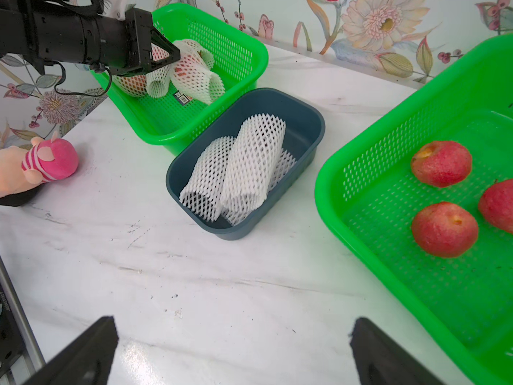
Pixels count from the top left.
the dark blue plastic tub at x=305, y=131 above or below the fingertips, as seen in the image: above
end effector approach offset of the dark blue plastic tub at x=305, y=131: 35.9 cm
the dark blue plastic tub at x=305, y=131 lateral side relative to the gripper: right
